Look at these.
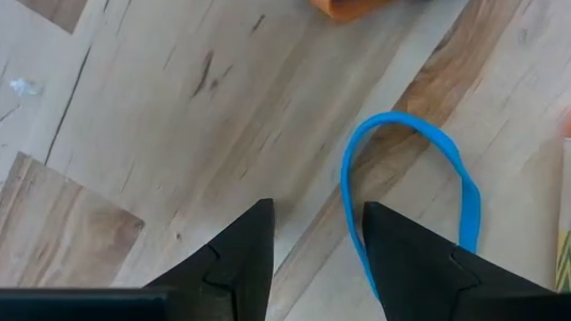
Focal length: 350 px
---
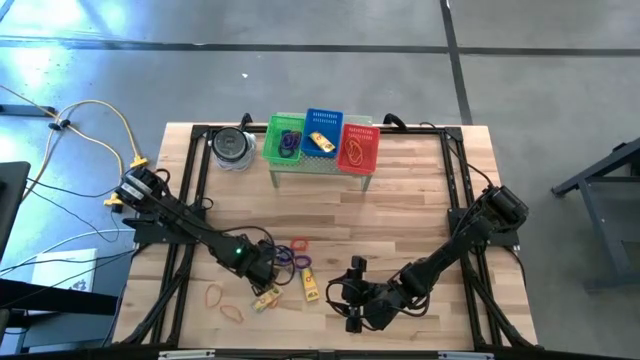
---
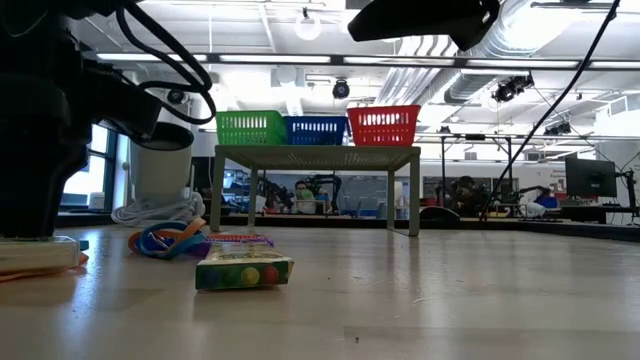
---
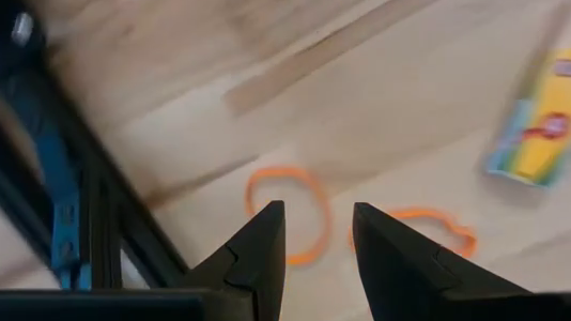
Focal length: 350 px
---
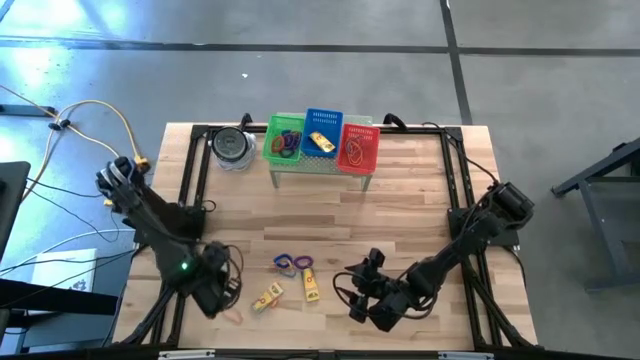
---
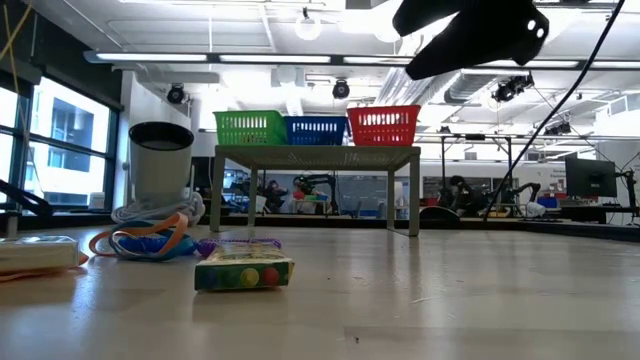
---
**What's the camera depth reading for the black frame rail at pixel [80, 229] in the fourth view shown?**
The distance between the lens and the black frame rail at pixel [80, 229] in the fourth view shown is 0.177 m.

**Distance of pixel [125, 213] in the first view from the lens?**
The camera's distance to pixel [125, 213] in the first view comes out to 0.110 m.

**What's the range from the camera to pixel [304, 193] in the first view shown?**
Relative to the camera, pixel [304, 193] in the first view shown sits at a depth of 0.108 m.

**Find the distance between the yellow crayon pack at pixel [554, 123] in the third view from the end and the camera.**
The photo places the yellow crayon pack at pixel [554, 123] in the third view from the end at a depth of 0.184 m.

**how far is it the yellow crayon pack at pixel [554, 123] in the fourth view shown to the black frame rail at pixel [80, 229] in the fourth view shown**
Measured in 3D, the distance from the yellow crayon pack at pixel [554, 123] in the fourth view shown to the black frame rail at pixel [80, 229] in the fourth view shown is 0.256 m.

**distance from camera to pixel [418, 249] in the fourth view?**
Pixel [418, 249] in the fourth view appears at a camera distance of 0.072 m.

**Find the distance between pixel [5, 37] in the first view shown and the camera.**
From where the picture was taken, pixel [5, 37] in the first view shown is about 0.096 m away.

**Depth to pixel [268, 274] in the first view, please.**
In camera coordinates, pixel [268, 274] in the first view has a depth of 0.093 m.

